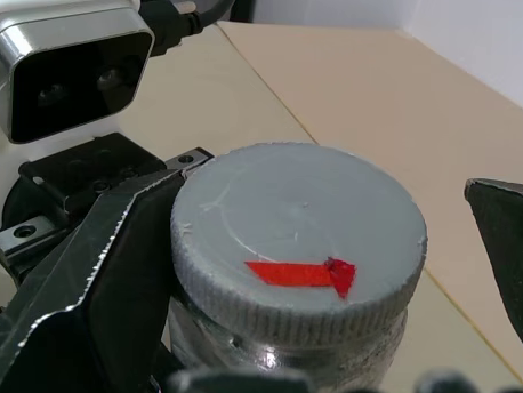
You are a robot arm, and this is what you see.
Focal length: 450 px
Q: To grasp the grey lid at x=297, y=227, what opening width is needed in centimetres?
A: Maybe 4.5 cm.
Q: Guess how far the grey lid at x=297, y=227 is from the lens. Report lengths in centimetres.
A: 7.9 cm from the camera.
